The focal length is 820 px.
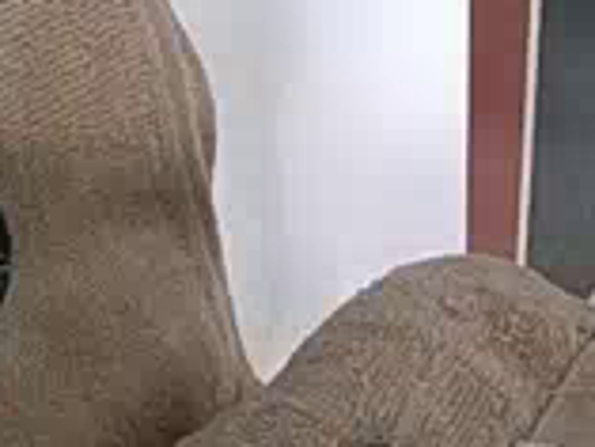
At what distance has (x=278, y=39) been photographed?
0.295 meters

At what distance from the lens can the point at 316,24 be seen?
0.310m

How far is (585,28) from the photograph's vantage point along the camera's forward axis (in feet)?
11.536

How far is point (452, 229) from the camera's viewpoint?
17.95 inches

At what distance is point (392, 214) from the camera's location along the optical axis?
1.286ft

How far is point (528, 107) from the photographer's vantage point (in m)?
3.136

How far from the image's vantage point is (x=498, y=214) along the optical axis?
311.5 cm

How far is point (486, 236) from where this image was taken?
306.7 centimetres

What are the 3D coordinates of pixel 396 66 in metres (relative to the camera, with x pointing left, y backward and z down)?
(-0.043, -0.367, -0.069)

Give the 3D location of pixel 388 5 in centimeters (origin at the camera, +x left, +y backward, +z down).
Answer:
(-3.8, -35.0, -9.1)

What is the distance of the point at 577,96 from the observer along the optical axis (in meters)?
3.620
